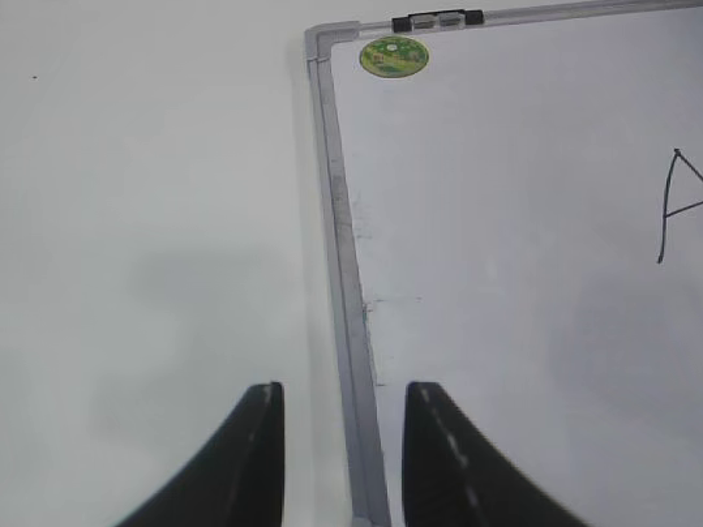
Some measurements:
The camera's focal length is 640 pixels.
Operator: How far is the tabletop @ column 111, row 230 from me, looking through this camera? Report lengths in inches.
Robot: 14.5 inches.
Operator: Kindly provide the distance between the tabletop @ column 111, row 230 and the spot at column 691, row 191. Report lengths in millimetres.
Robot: 348 millimetres.
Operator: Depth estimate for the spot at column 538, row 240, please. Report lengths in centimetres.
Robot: 36.9 centimetres.
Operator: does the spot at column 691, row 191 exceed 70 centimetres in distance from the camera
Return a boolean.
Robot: False
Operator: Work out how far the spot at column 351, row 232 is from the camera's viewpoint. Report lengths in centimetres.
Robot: 36.9 centimetres.
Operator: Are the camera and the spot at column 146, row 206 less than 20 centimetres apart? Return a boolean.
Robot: False
